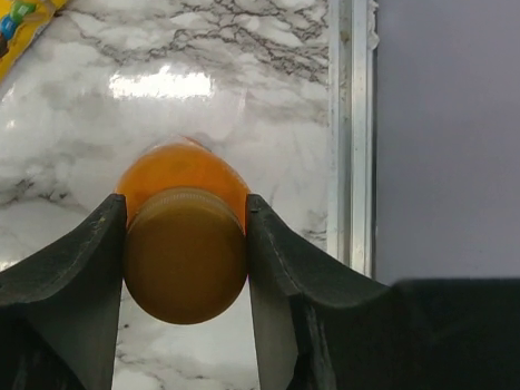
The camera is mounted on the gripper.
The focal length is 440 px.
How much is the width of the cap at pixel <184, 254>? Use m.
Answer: 0.034 meters.
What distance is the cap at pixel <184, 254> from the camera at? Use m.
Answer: 0.119 meters.
